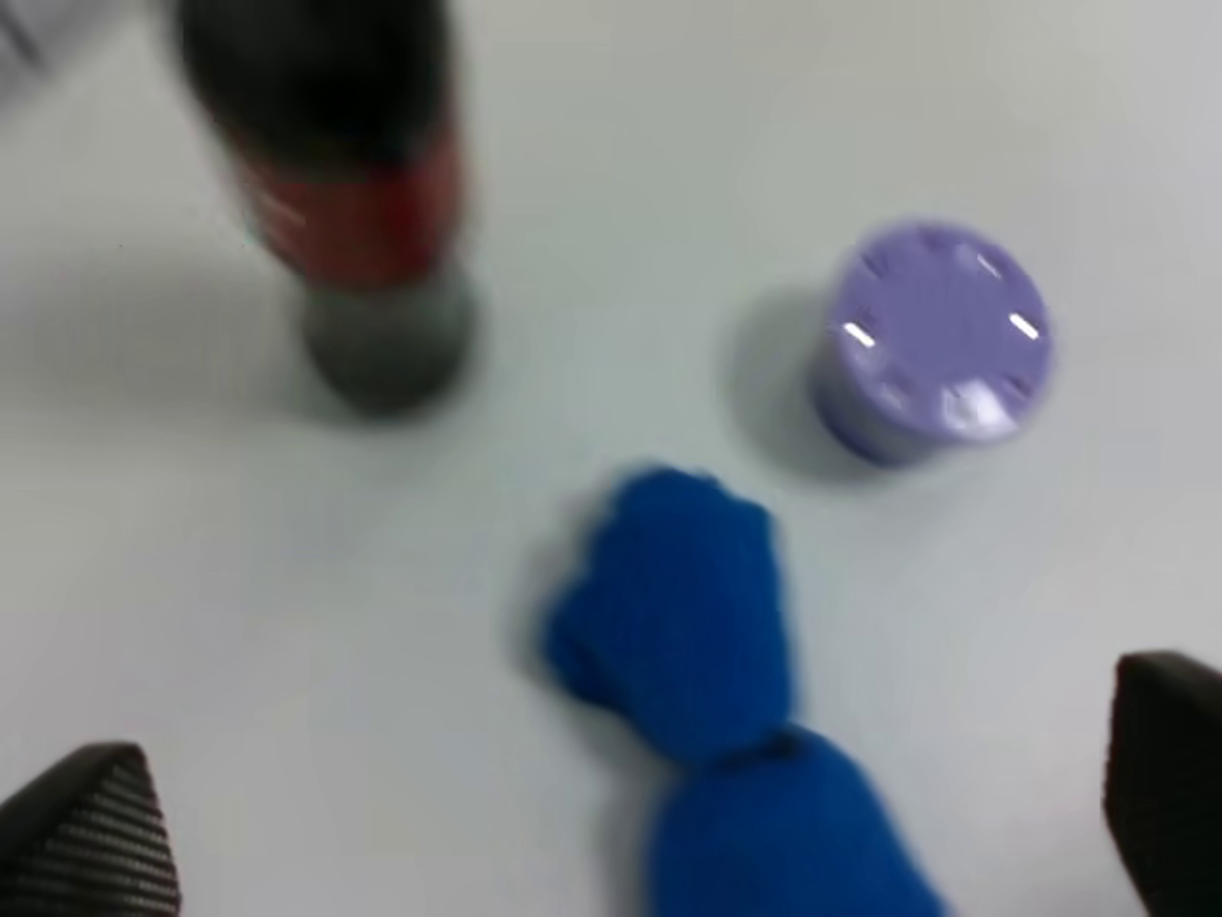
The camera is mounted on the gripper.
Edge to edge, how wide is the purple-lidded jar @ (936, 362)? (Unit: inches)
about 2.9 in
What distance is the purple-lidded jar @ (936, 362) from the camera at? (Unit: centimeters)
about 38.2 cm
